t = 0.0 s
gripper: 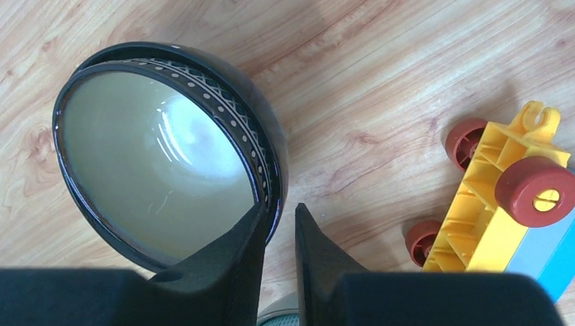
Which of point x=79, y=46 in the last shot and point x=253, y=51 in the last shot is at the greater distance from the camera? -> point x=79, y=46 in the last shot
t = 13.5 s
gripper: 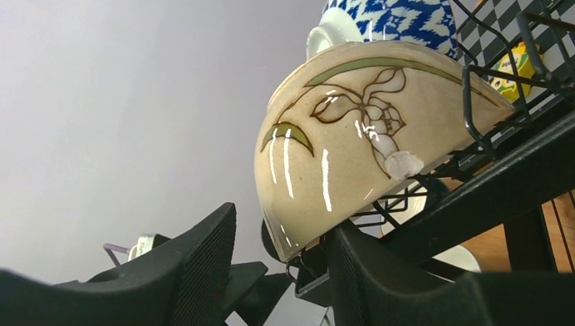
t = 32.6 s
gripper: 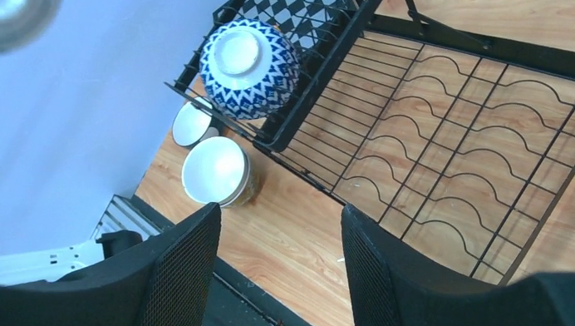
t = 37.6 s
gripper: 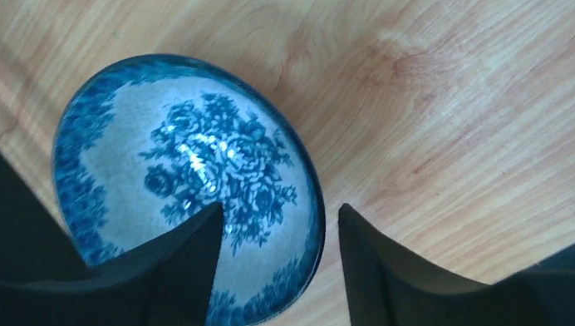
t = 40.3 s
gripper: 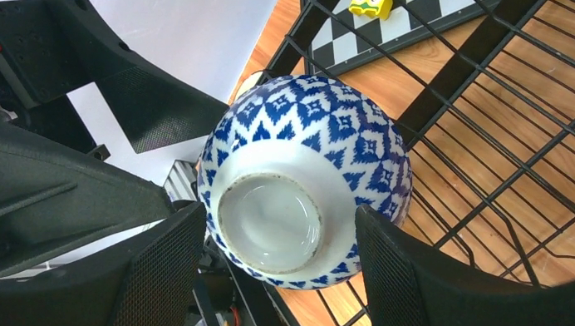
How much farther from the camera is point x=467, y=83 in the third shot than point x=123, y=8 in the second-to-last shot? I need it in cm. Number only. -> 32.3
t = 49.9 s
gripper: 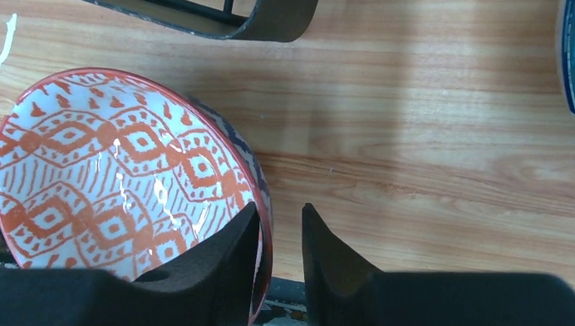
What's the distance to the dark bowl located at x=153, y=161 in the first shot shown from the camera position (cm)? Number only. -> 19.1
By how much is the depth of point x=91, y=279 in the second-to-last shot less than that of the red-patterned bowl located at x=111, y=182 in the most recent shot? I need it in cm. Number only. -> 10.0
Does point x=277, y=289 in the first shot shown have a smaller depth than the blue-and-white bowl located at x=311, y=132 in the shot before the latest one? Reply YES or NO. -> NO
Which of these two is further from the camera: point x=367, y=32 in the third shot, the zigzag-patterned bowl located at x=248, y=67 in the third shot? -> point x=367, y=32 in the third shot
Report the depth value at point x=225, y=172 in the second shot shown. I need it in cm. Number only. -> 68.7
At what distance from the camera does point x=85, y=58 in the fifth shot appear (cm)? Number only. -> 21.1
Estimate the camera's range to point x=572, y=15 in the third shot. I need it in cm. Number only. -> 46.3
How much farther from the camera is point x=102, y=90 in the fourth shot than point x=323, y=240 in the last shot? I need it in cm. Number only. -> 4.6
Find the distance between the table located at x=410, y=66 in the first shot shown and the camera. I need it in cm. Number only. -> 18.8
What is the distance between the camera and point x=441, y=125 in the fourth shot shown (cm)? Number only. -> 16.2
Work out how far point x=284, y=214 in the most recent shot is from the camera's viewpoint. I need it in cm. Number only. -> 17.7
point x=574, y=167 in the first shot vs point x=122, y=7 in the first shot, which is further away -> point x=122, y=7 in the first shot
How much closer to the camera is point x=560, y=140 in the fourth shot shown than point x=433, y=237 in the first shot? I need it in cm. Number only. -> 5.2
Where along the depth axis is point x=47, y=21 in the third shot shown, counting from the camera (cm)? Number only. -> 68.8
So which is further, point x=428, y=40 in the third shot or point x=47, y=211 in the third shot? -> point x=47, y=211 in the third shot
